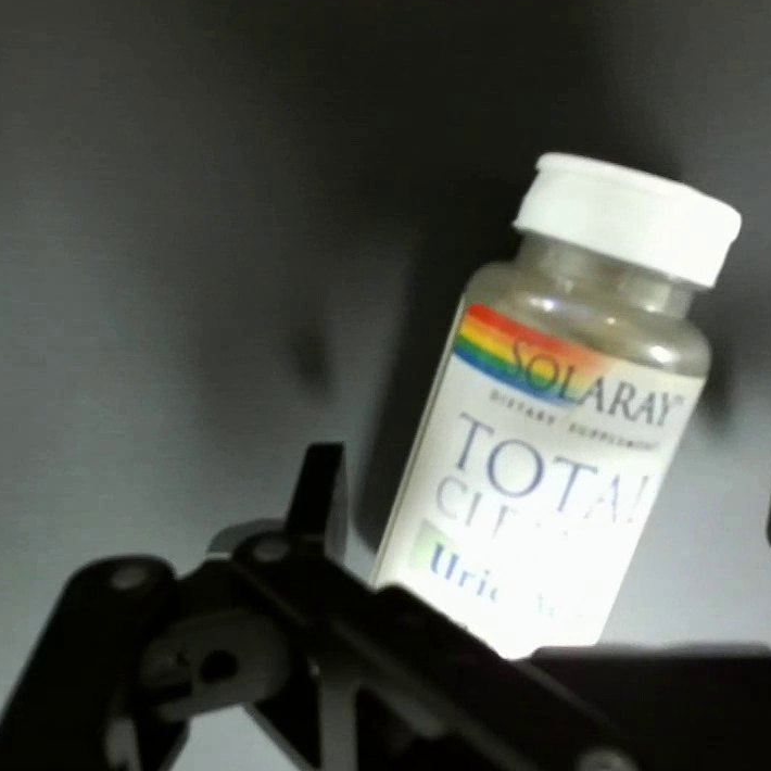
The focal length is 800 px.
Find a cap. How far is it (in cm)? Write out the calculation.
Pixel: (607, 207)
Opposite edges: (531, 186), (729, 246)
Size in the image = √((729 − 531)² + (246 − 186)²) = 207 px
Real size ≈ 4.0 cm
Distance = focal length × real size / size in the image = 800 × 4.0 / 207 = 15.5 cm
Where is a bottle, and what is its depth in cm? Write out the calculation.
Pixel: (578, 354)
Opposite edges: (440, 368), (676, 448)
Size in the image = √((676 − 440)² + (448 − 368)²) = 249 px
Real size ≈ 4.9 cm
Distance = focal length × real size / size in the image = 800 × 4.9 / 249 = 15.7 cm
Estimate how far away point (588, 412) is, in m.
0.148
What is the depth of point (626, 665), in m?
0.095
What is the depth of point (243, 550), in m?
0.114
